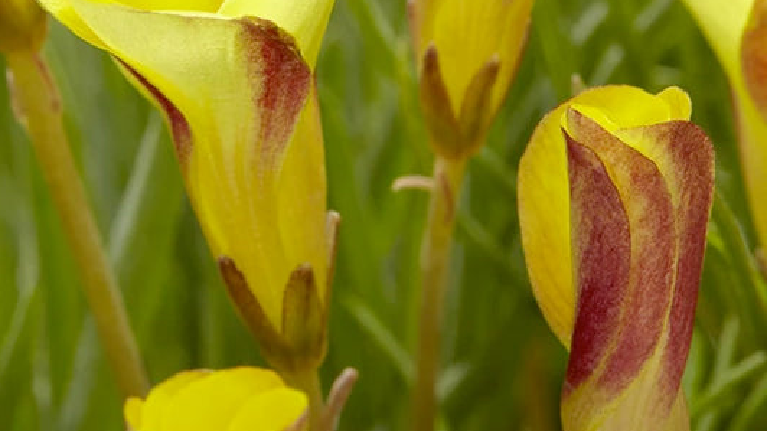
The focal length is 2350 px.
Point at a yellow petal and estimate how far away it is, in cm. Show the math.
Pixel: (232, 134)
Opposite edges: (166, 13), (322, 290)
Size in pixels = √((322 - 166)² + (290 - 13)²) = 318 px
True size ≈ 2.0 cm
Distance from the camera = focal length · true size / size in pixels = 2350 · 2.0 / 318 = 14.8 cm
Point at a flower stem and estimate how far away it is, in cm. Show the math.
Pixel: (75, 216)
Opposite edges: (20, 52), (136, 395)
Size in pixels = √((136 - 20)² + (395 - 52)²) = 362 px
True size ≈ 2.6 cm
Distance from the camera = focal length · true size / size in pixels = 2350 · 2.6 / 362 = 16.9 cm
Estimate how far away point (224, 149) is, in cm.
15.1
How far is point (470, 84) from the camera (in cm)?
16.7
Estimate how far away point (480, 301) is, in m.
0.217
